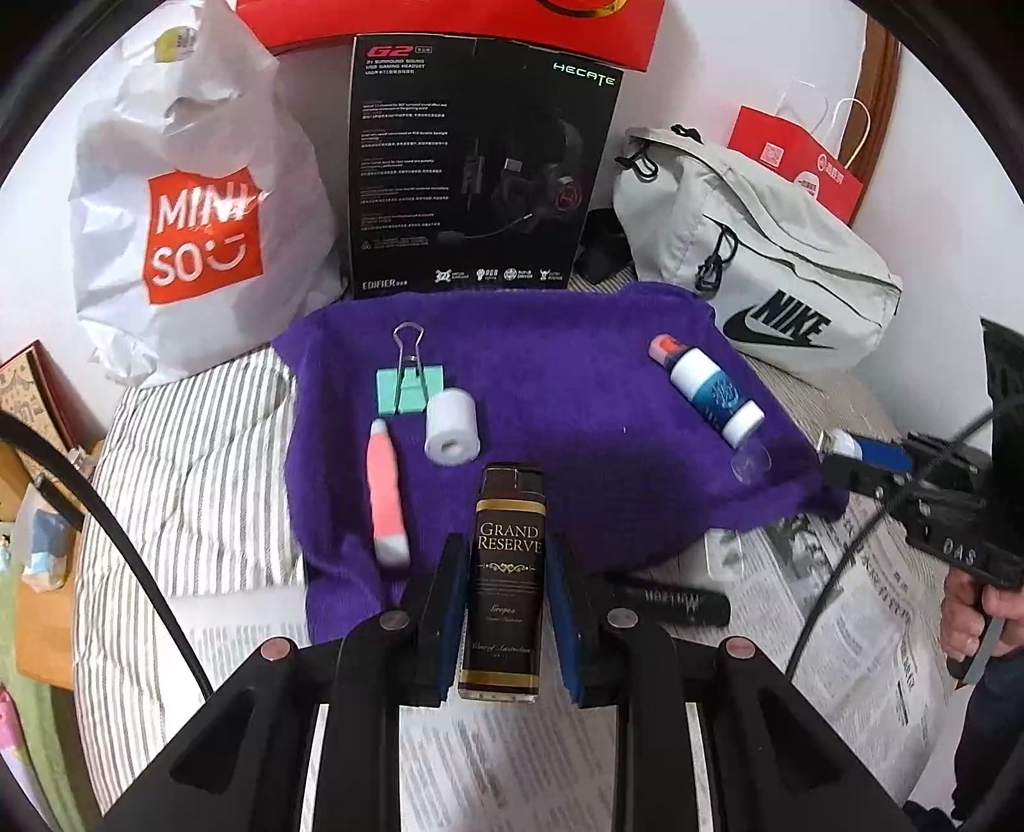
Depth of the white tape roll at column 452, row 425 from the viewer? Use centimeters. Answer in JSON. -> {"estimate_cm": 20.4}
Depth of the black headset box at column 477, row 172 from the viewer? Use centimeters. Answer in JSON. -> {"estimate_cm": 25.4}
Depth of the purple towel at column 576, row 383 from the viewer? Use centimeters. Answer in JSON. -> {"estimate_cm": 27.8}
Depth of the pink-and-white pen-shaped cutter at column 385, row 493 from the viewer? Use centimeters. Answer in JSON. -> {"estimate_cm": 19.1}
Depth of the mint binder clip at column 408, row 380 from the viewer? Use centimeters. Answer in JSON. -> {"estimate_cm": 23.3}
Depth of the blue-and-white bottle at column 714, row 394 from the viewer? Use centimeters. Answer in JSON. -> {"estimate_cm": 25.6}
